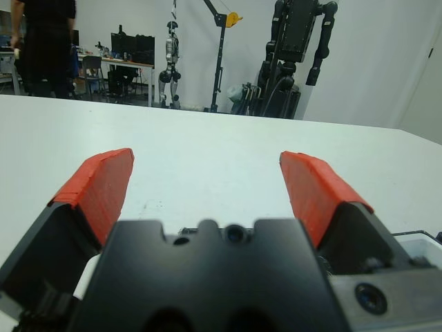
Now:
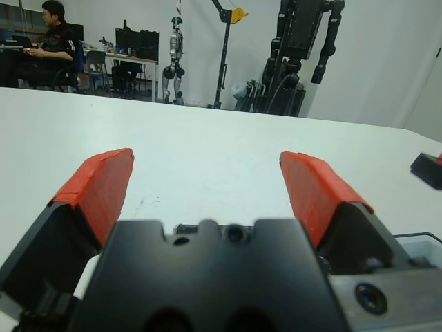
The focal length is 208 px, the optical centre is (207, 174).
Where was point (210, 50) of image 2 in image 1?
[205, 53]
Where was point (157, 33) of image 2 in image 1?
[153, 38]
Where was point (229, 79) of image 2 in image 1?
[225, 83]
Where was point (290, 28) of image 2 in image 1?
[284, 32]
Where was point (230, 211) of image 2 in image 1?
[230, 214]
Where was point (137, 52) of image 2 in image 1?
[132, 57]
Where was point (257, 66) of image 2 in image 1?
[252, 69]
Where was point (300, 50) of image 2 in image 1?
[294, 53]
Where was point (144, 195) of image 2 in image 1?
[145, 199]
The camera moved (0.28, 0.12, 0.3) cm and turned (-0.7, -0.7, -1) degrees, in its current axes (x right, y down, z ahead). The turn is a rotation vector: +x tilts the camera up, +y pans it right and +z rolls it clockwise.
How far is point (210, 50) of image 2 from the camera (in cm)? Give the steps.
Match in image 1: (205, 53)
Lens distortion: small
Corrected for the turn = (205, 53) rotated by (0.7, 0.7, 1) degrees = (210, 50)
Parallax in x = 210 − 210 = 0 px, too small to triangulate
Depth ≈ 281.3 cm
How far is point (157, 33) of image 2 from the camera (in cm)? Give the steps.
Match in image 1: (153, 38)
Lens distortion: small
Corrected for the turn = (153, 38) rotated by (0.7, 0.7, 1) degrees = (158, 34)
Parallax in x = 158 − 157 = 1 px, too small to triangulate
Depth ≈ 297.4 cm
